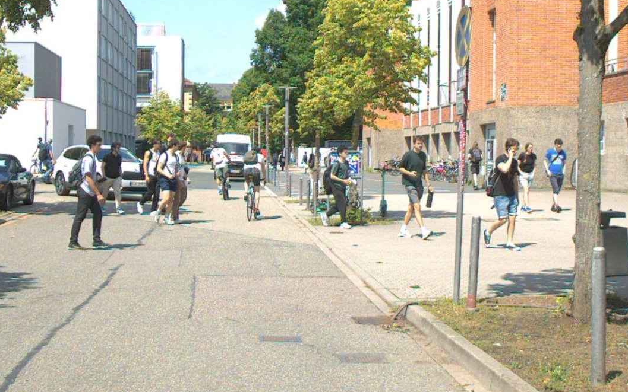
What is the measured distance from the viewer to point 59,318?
9.23m

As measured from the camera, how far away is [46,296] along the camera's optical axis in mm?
10487

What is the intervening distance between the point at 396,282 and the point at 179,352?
16.1 feet

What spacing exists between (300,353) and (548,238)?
36.7ft

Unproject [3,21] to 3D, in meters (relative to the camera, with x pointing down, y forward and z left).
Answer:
(-3.37, 18.93, 6.28)

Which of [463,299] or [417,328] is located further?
[463,299]

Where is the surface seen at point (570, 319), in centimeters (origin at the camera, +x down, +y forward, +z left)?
(99, 827, -215)

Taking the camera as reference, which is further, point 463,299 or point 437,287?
point 437,287

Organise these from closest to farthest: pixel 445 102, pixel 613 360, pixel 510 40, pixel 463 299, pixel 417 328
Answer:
pixel 613 360, pixel 417 328, pixel 463 299, pixel 510 40, pixel 445 102

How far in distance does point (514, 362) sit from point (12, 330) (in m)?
4.38

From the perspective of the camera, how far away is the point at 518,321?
28.1 ft

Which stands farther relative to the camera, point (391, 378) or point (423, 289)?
point (423, 289)

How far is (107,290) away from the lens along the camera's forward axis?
11.1 metres

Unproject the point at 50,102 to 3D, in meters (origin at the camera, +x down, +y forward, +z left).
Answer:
(-5.62, 59.21, 16.55)

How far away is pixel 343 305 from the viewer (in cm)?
1061

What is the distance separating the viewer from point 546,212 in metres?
24.6

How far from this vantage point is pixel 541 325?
27.2ft

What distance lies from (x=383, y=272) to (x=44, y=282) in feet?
14.8

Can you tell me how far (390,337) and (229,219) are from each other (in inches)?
584

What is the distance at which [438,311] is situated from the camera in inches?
369

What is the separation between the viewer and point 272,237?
18.7m

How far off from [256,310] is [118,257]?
5.18 meters

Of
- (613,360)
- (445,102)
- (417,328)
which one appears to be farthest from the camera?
(445,102)
